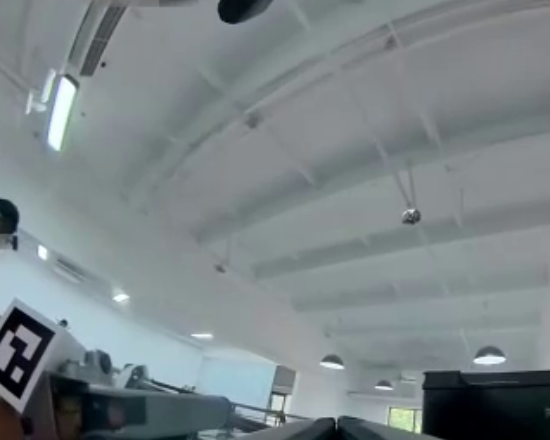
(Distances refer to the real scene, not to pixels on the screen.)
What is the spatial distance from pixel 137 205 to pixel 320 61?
3.689 meters

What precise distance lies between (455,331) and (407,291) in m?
1.897

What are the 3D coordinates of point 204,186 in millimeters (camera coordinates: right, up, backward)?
(-1048, 515, -4077)

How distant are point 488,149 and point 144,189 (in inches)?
180.01

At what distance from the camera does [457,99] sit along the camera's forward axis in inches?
82.90

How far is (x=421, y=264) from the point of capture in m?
4.024

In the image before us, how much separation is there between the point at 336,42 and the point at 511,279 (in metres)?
4.631

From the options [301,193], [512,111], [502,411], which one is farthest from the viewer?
[301,193]

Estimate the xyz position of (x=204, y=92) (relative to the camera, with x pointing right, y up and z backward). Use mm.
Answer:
(-773, 1364, -2848)

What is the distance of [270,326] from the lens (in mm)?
6207

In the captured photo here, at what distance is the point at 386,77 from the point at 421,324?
17.772 feet

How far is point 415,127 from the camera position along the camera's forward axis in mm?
2485

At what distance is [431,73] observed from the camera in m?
2.045

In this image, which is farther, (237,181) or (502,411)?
(237,181)

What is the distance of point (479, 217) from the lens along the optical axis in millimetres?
3018

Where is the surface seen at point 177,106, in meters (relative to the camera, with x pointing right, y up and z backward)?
(-1.141, 1.314, -3.064)

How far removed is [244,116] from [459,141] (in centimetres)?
219.8

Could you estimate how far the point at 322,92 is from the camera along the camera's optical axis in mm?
2543

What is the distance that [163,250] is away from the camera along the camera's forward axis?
17.547ft

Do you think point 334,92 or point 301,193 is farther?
point 301,193

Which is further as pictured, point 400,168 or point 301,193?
point 301,193

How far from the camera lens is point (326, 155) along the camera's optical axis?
123.80 inches

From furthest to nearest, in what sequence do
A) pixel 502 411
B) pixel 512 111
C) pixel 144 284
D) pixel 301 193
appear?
pixel 144 284 > pixel 301 193 > pixel 512 111 > pixel 502 411
